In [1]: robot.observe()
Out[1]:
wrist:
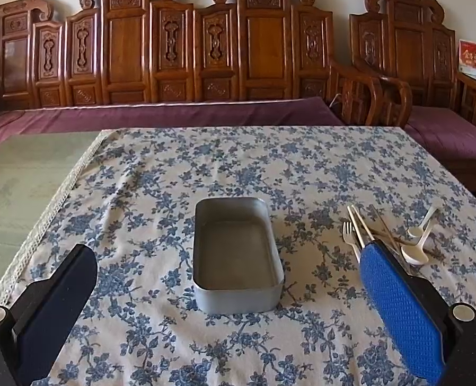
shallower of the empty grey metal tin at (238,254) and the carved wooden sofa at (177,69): the empty grey metal tin
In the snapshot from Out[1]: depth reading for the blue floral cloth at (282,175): 74.7 cm
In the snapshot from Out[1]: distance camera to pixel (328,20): 143.1 cm
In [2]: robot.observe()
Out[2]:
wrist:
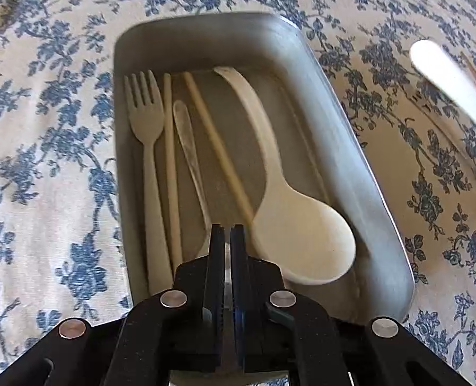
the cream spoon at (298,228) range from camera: 16.9 cm
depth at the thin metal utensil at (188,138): 20.9 cm
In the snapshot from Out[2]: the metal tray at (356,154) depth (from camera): 16.1 cm
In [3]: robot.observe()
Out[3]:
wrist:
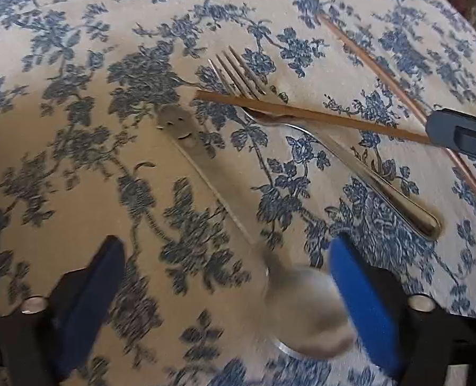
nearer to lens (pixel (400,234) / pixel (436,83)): pixel (400,234)
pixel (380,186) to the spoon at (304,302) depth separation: 3.2 cm
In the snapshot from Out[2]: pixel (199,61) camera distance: 22.4 cm
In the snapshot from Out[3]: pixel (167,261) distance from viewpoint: 15.1 cm
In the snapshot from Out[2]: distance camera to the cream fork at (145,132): 20.4 cm
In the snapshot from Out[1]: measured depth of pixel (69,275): 9.6 cm
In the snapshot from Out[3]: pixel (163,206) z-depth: 16.3 cm
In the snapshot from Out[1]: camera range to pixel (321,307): 44.1 cm
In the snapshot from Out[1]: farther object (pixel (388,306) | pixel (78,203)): pixel (78,203)
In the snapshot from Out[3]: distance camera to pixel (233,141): 18.5 cm
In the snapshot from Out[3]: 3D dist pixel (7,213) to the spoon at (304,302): 16.2 cm
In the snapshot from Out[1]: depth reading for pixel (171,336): 39.7 cm
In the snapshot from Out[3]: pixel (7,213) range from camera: 14.6 cm
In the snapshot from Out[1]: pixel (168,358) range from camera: 36.9 cm
